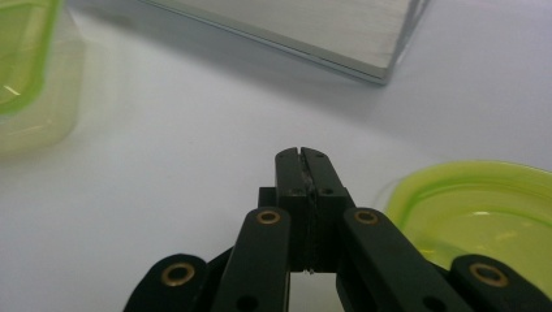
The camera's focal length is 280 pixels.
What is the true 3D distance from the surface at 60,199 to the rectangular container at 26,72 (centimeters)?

8.4 centimeters

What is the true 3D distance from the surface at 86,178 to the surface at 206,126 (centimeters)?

8.9 centimeters

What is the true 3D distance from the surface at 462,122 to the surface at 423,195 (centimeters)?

6.9 centimeters

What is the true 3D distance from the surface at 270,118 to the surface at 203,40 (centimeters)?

11.0 centimeters

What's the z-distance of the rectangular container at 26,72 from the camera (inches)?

It's 7.0 inches away.

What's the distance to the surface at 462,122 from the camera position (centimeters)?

19.2 centimeters, roughly.

